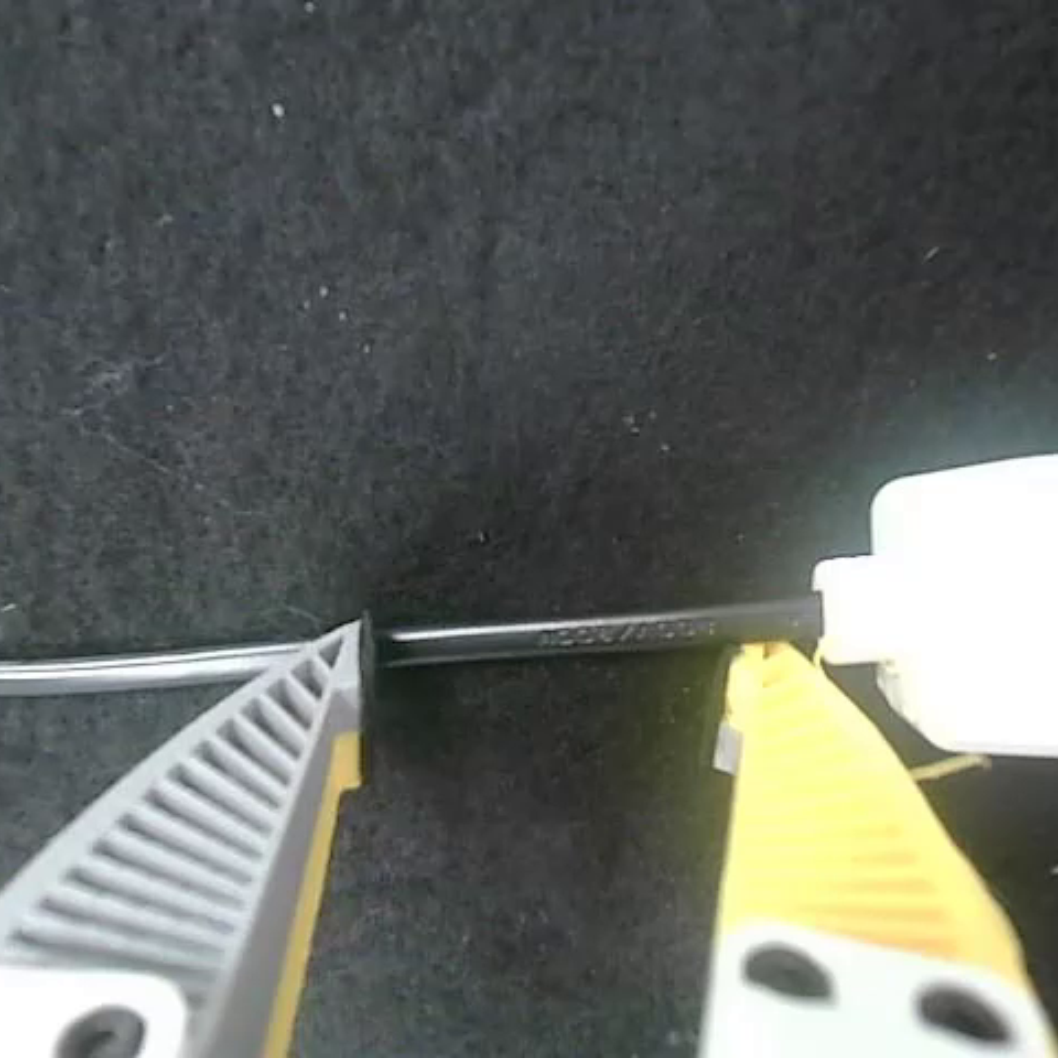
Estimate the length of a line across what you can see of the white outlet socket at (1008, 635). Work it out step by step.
Real size ≈ 3.0 cm
Edge pixels: (1008, 461), (1008, 754)
Size in the image = 754 − 461 = 293 px
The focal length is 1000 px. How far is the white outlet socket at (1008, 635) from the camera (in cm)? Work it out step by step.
Distance from the camera = focal length × real size / size in the image = 1000 × 3.0 / 293 = 10.2 cm
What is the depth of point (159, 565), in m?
0.123
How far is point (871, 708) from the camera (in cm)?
12.0
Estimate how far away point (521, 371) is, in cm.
11.7
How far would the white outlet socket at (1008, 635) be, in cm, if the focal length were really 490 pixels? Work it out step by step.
Distance from the camera = focal length × real size / size in the image = 490 × 3.0 / 293 = 5.0 cm
